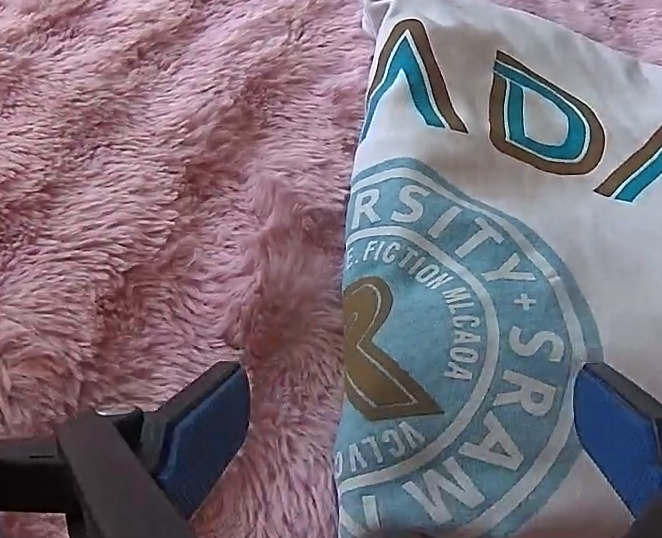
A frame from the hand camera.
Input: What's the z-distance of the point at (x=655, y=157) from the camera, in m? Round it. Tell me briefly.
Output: Estimated at 0.37 metres.
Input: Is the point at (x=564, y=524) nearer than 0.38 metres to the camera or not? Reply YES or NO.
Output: YES
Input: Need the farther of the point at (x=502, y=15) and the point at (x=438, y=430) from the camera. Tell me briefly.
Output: The farther one is the point at (x=502, y=15).
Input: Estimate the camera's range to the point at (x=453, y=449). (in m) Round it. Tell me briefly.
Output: Close to 0.25 metres.
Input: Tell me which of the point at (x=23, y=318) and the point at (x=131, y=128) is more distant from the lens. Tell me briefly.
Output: The point at (x=131, y=128), it's more distant.
